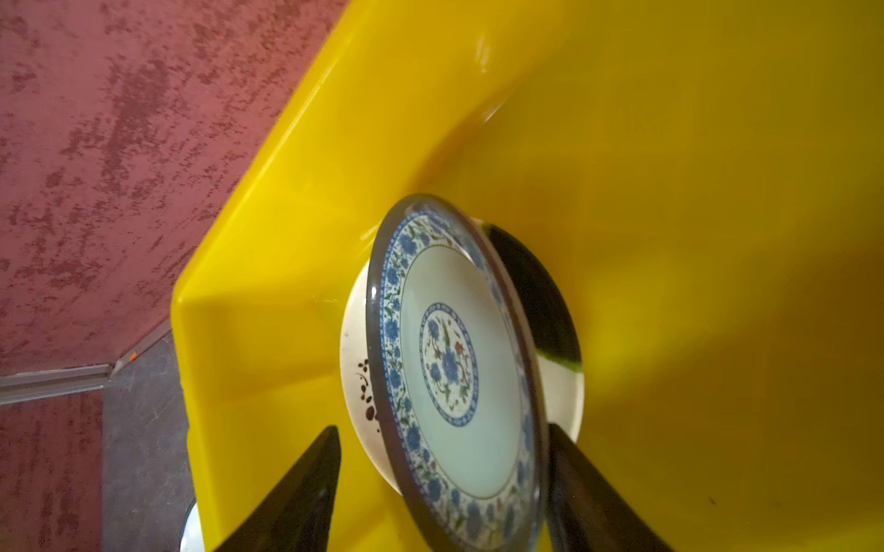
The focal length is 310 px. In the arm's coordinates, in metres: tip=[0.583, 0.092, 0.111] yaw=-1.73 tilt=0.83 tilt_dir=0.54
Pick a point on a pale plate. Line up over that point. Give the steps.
Pale plate: pixel (355, 344)
Going straight down, the gripper lands at: (470, 422)
Offset right in the image ≈ -0.090 m
Offset up in the image ≈ 0.020 m
Image right, in the arm's axes = (cos(yaw), sin(yaw)) = (cos(-1.73), sin(-1.73)) = (-0.159, -0.987)
Image up, in the arm's axes = (-sin(yaw), cos(yaw)) = (0.987, -0.159)
Move = offset right × image right + offset up × image up = -0.090 × (-0.159, -0.987) + 0.020 × (0.987, -0.159) = (0.034, 0.086) m
Target = tip + move = (0.583, 0.092) + (0.034, 0.086) = (0.617, 0.178) m
Distance to move = √(0.034² + 0.086²) = 0.092 m
Lined up to begin with (within 0.02 m)? 0.092 ≥ 0.02, so no
